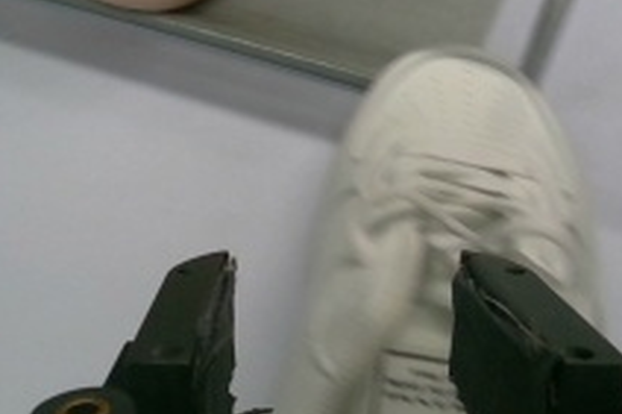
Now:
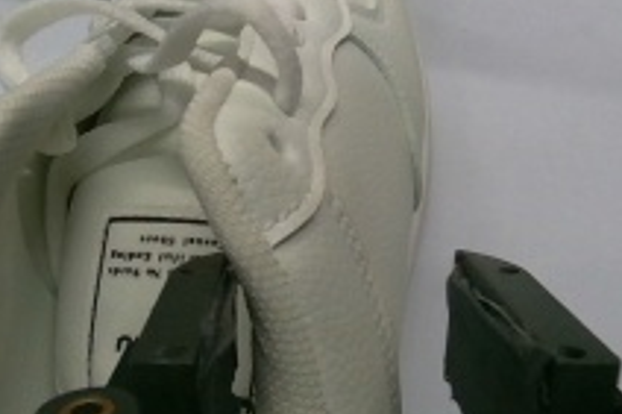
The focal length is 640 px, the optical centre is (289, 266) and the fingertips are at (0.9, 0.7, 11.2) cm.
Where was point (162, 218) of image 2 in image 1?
[426, 357]
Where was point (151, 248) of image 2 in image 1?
[419, 380]
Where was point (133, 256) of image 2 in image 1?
[404, 385]
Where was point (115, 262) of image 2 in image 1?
[390, 388]
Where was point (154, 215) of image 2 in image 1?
[419, 354]
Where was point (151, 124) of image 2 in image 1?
[424, 281]
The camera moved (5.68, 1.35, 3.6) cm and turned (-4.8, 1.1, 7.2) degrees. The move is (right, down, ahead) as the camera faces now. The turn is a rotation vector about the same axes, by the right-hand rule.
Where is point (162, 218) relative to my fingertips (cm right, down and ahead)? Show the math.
In image 1: (426, 357)
Lens distortion: small
Without the rotation = (426, 357) rotated by (4.8, -1.1, -7.2) degrees = (419, 286)
Shift in x = 419 − 162 = 257 px
Pixels from centre = 419 − 289 = 130 px
Depth = (focal length × move right − pixels from centre × move ahead) ÷ shift = (640 × 5.68 − 130 × 3.6) ÷ 257 = (3635.2 − 468) ÷ 257 = 3167.2 ÷ 257 = 12.3 cm
Right of the camera = (x − centre x) × depth ÷ focal length = (162 − 289) × 12.3 ÷ 640 = -2.4 cm
Down from the camera = (y − centre y) × depth ÷ focal length = (218 − 266) × 12.3 ÷ 640 = -0.9 cm
From the fingertips = (right, down, depth) − fingertips = (-2.4, -0.9, 12.3) − (0.9, 0.7, 11.2) = (-3.3, -1.6, 1.1) cm
Would the fingertips close on that exact spot? no
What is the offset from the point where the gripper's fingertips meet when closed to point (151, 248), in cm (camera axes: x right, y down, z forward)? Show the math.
In image 1: (419, 380)
Lens distortion: small
Without the rotation = (419, 380) rotated by (4.8, -1.1, -7.2) degrees = (415, 309)
Shift in x = 415 − 151 = 264 px
Pixels from centre = 415 − 289 = 126 px
Depth = (focal length × move right − pixels from centre × move ahead) ÷ shift = (640 × 5.68 − 126 × 3.6) ÷ 264 = (3635.2 − 453.6) ÷ 264 = 3181.6 ÷ 264 = 12.1 cm
Right of the camera = (x − centre x) × depth ÷ focal length = (151 − 289) × 12.1 ÷ 640 = -2.6 cm
Down from the camera = (y − centre y) × depth ÷ focal length = (248 − 266) × 12.1 ÷ 640 = -0.3 cm
From the fingertips = (right, down, depth) − fingertips = (-2.6, -0.3, 12.1) − (0.9, 0.7, 11.2) = (-3.5, -1.0, 0.9) cm
Would the fingertips close on that exact spot? maybe
